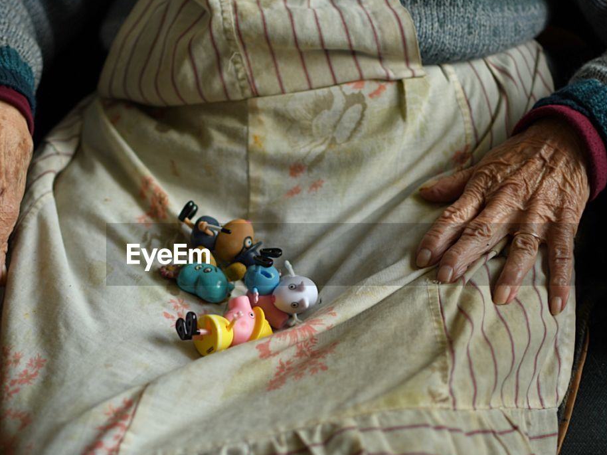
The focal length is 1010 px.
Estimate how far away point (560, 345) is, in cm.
73.6
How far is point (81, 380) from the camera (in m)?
0.683
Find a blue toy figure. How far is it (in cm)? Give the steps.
Pixel: (205, 282)
Edges: (178, 273), (230, 291)
Apparent size = √((230 - 178)² + (291 - 273)²) = 55 px
True size ≈ 4.2 cm
Distance = focal length × true size / apparent size = 1010 × 4.2 / 55 = 77.1 cm
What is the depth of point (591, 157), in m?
0.780
